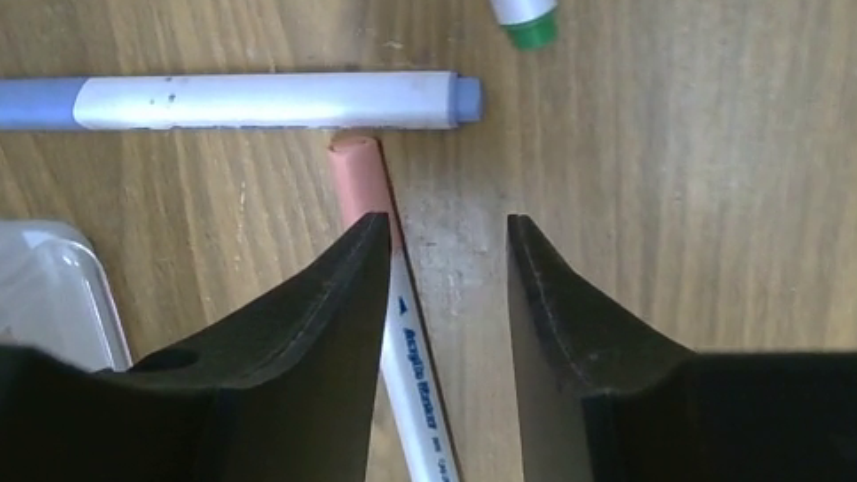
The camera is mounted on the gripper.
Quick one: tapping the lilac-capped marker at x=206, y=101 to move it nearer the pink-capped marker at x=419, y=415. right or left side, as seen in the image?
Left
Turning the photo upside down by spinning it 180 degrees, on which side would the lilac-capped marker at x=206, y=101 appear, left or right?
Right
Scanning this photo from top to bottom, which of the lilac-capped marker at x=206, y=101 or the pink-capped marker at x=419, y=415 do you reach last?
The pink-capped marker
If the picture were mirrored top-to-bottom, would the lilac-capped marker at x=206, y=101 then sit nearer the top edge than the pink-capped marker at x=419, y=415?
No
